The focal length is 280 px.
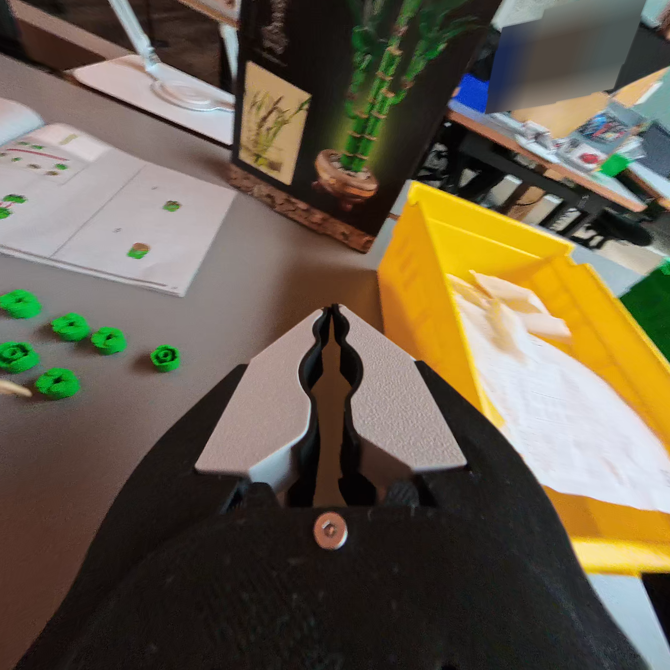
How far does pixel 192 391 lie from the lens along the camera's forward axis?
19.3cm

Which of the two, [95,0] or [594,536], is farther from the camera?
[95,0]

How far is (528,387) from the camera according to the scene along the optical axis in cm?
19.2

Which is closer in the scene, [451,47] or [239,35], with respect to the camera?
[451,47]

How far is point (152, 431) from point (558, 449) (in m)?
0.250

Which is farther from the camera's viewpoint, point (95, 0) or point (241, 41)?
point (95, 0)

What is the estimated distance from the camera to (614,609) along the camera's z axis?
0.206 meters

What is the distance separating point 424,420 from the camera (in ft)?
0.248

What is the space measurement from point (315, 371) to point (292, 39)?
291mm

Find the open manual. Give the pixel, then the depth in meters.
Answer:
(119,217), 0.257 meters

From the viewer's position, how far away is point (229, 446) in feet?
0.226

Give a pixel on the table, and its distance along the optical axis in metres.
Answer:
(275, 275), 0.282 metres

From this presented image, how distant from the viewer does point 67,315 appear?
182 mm

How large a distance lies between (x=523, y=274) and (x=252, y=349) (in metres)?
0.337

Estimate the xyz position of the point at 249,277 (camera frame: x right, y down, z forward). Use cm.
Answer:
(-8.2, -5.4, 26.9)

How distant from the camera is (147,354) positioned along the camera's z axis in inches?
7.75

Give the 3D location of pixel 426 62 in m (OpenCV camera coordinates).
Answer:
(0.072, -0.214, 0.221)

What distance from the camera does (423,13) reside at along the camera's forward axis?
0.204 metres

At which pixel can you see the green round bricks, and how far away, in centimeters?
(71,326), 18.6 centimeters

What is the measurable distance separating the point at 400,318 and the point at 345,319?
0.143m

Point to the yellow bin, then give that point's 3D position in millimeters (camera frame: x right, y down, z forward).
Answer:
[409,275], at (66, -52, 248)
